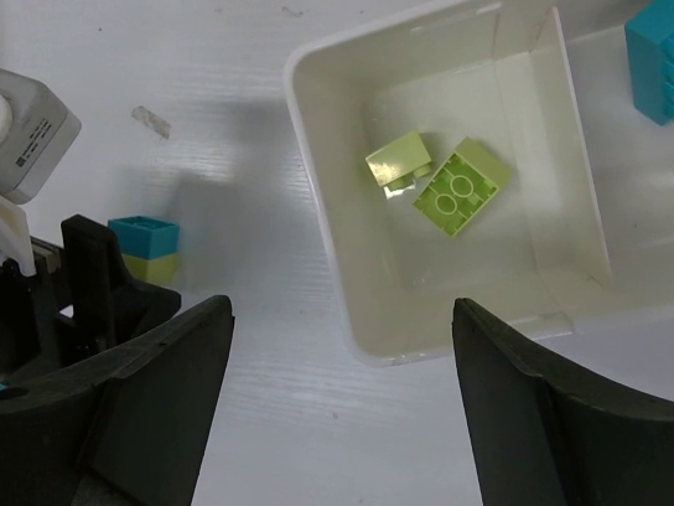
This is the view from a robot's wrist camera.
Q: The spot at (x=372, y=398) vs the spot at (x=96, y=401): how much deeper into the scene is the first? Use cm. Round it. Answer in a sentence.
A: Depth-wise, the spot at (x=372, y=398) exceeds the spot at (x=96, y=401) by 24 centimeters.
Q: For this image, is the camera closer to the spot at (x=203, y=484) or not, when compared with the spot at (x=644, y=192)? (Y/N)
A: N
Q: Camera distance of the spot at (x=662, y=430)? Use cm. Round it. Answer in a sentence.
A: The range from the camera to the spot at (x=662, y=430) is 5 centimeters.
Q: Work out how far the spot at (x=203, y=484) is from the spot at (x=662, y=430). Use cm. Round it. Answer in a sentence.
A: As the crow flies, the spot at (x=203, y=484) to the spot at (x=662, y=430) is 37 centimeters.
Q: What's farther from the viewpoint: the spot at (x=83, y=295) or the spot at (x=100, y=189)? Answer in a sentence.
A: Of the spot at (x=83, y=295) and the spot at (x=100, y=189), the more remote from the camera is the spot at (x=100, y=189).
